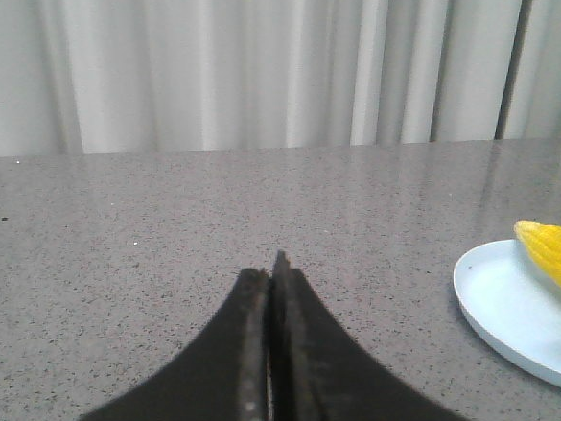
Operator: is the spot at pixel (203, 88) further away than 40 cm from cam
Robot: yes
Operator: Compute the depth of the spot at pixel (42, 52) in camera coordinates.
Robot: about 66.8 cm
Operator: From the camera, how far is the spot at pixel (26, 322)?
Robot: about 37.3 cm
Operator: I want to know how far the spot at pixel (498, 325) is from the camera.
Robot: about 37.2 cm
Operator: The spot at pixel (497, 396) — depth?
Robot: about 31.5 cm
Operator: Check which of the spot at pixel (536, 5) and the spot at pixel (193, 401) is farther from the camera.
Robot: the spot at pixel (536, 5)
Operator: Estimate the real-world distance between the spot at pixel (498, 325) and the spot at pixel (42, 52).
Robot: about 66.9 cm
